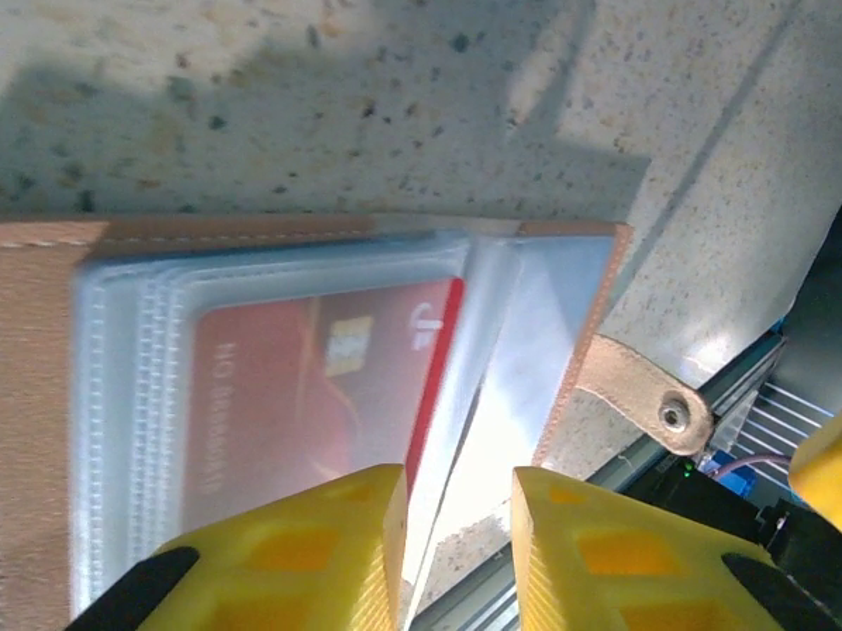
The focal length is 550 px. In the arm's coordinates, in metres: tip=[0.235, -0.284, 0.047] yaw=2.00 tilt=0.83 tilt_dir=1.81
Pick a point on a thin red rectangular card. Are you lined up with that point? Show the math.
Thin red rectangular card: pixel (282, 393)
Spot straight below the gripper: (362, 415)
Gap right in the image ≈ -0.014 m
Gap up in the image ≈ 0.017 m
Image right, in the arm's axes = (cos(yaw), sin(yaw)) = (cos(2.00), sin(2.00)) = (-0.416, 0.909)
Image up, in the arm's axes = (-sin(yaw), cos(yaw)) = (-0.909, -0.416)
Move = gap right × image right + gap up × image up = -0.014 × (-0.416, 0.909) + 0.017 × (-0.909, -0.416) = (-0.010, -0.020) m
Goal = tip + move = (0.235, -0.284) + (-0.010, -0.020) = (0.225, -0.304) m
Distance to move = √((-0.010)² + (-0.020)²) = 0.022 m
Lined up (within 0.02 m)? 0.022 ≥ 0.02, so no
